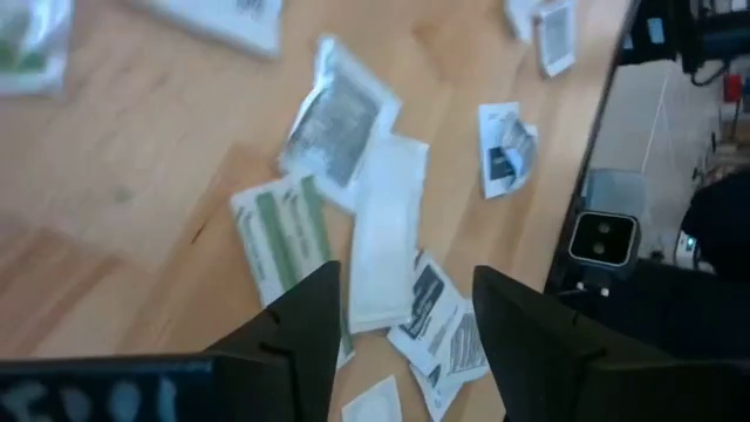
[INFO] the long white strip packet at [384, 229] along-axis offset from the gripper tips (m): 0.07
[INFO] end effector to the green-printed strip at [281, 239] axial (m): 0.03
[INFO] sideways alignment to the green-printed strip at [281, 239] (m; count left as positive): 0.05
